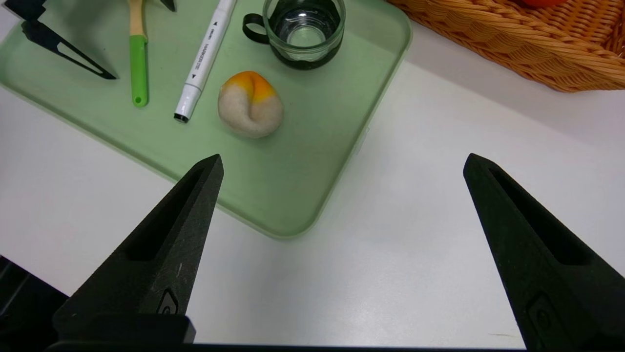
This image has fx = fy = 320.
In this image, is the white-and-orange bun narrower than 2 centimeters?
No
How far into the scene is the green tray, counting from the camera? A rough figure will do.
32 centimeters
